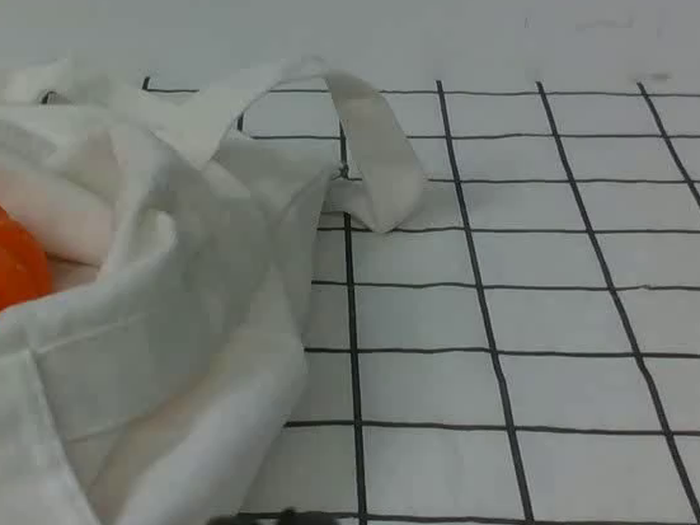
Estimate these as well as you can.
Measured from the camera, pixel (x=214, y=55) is 0.587 meters away.
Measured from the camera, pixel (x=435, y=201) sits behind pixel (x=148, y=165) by 0.162 meters.
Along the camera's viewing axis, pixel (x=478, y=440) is 0.382 meters out.
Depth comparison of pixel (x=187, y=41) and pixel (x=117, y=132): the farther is pixel (x=187, y=41).
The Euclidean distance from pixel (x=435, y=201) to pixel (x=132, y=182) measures 0.194 meters.
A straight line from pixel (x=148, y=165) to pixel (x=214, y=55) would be 0.255 meters long.
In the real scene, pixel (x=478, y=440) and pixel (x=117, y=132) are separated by 0.155 meters, point to point.
